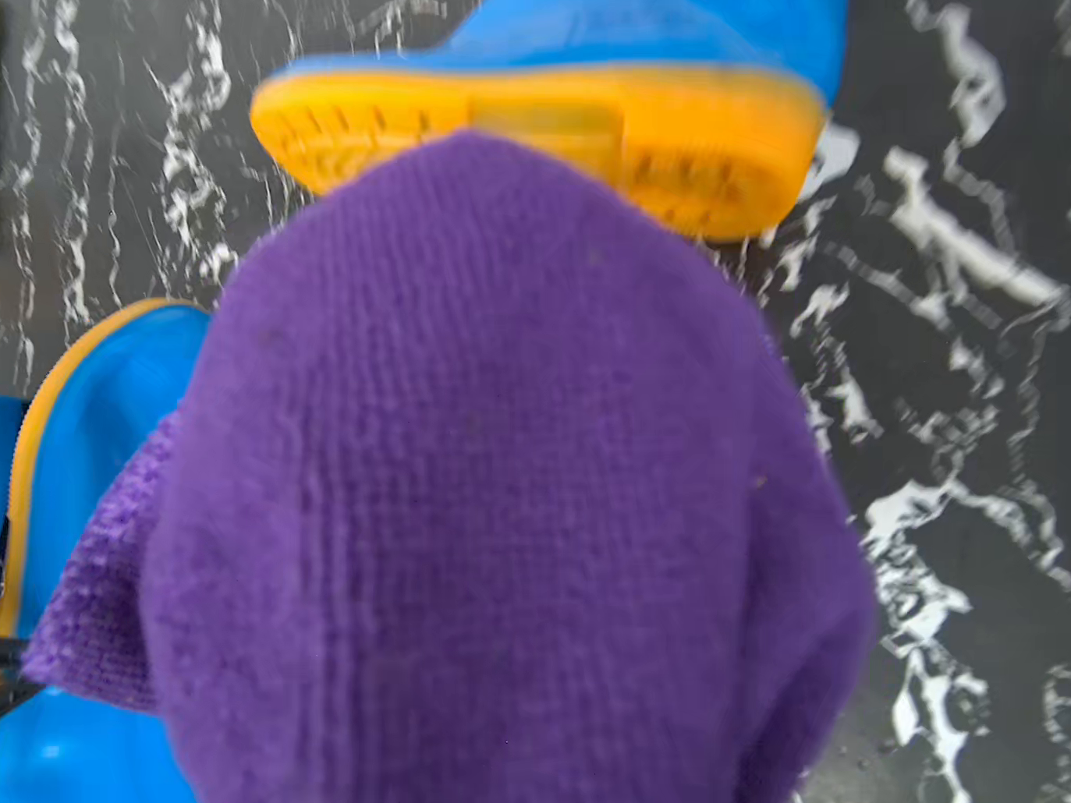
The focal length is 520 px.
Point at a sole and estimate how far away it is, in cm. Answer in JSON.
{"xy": [698, 140], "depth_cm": 17.5}
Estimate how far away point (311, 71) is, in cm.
21.3
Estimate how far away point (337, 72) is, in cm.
20.5
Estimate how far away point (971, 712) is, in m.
0.179
